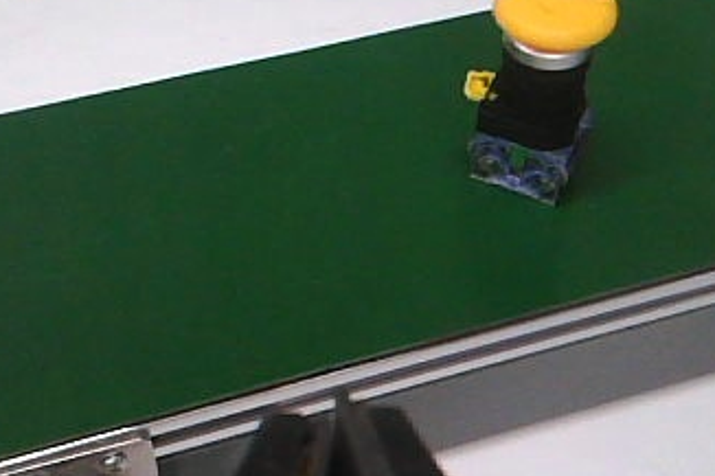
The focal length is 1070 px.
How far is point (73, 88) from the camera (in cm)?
51.9
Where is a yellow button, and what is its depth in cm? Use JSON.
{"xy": [555, 9], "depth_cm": 32.5}
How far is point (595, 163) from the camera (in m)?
0.390
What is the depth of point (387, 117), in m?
0.408
